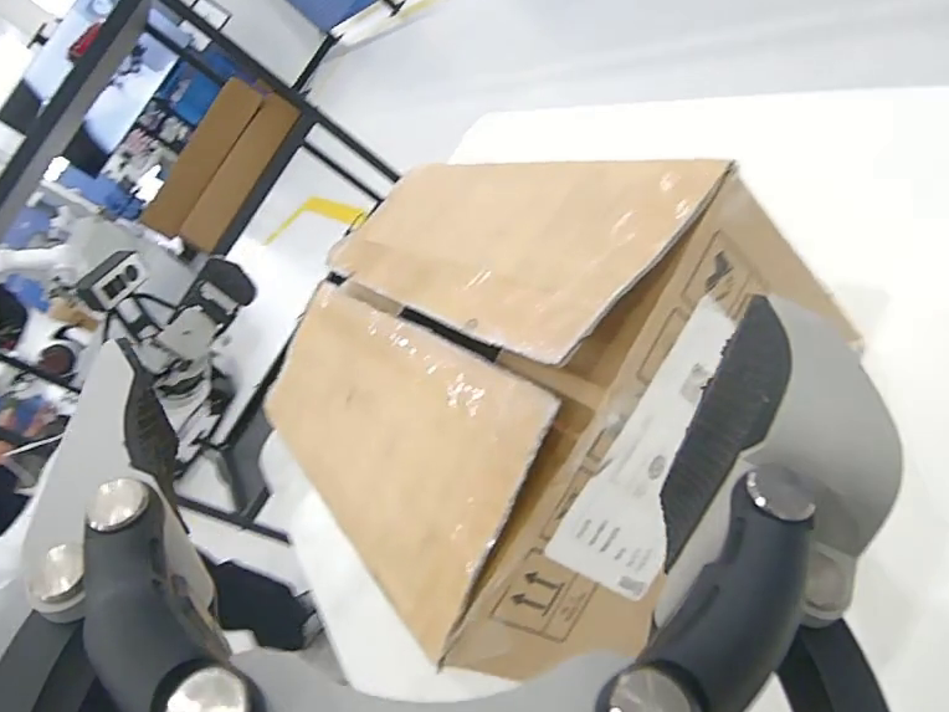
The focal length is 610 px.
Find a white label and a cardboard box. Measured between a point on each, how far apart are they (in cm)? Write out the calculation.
White label: at (610, 536), depth ≈ 27.1 cm
Cardboard box: at (483, 285), depth ≈ 32.9 cm
Difference in the image plane ≈ 12.4 cm
Depth difference = 32.9 - 27.1 = 5.8 cm
Straight-line distance = √(difference in the image plane² + depth difference²) = √(12.4² + 5.8²) = 13.7 cm
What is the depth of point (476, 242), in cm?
36.0
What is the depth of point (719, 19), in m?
1.57
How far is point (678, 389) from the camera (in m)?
0.28
